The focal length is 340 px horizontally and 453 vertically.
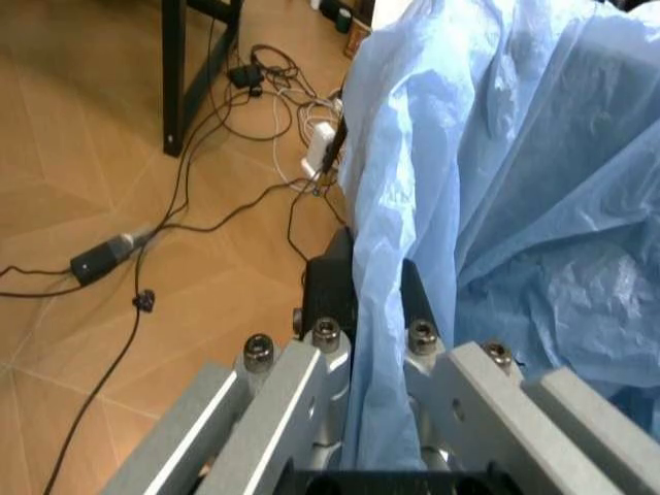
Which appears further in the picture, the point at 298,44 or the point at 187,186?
the point at 298,44

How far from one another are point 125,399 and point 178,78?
2.322 feet

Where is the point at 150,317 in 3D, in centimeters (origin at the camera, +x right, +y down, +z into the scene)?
(-47.6, 13.4, 87.3)

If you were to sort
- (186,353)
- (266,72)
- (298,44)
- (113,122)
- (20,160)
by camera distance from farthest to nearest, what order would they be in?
(298,44), (266,72), (113,122), (20,160), (186,353)

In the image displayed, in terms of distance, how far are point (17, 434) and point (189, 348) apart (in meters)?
0.34

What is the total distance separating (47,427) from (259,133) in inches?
39.80

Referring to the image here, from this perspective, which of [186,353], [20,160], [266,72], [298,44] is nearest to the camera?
[186,353]

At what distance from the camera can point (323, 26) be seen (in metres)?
2.21

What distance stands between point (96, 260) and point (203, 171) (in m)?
0.43

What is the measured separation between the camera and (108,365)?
2.576ft

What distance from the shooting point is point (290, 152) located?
1.42 metres

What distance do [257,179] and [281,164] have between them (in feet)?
0.44

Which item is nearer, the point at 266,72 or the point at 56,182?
the point at 56,182

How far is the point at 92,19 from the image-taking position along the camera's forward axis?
4.643 ft

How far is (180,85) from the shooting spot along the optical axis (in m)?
1.04

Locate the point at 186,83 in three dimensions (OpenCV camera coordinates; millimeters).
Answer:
(-616, -534, 1415)

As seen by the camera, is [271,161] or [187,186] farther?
[271,161]

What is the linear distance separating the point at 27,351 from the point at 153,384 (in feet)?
0.90

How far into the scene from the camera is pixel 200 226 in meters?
1.07

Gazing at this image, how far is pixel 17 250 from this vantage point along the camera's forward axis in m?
0.84

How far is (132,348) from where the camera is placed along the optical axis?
32.40 inches

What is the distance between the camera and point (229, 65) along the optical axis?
1.58 meters

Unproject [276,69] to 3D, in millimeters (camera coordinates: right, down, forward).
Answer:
(-270, -687, 1691)
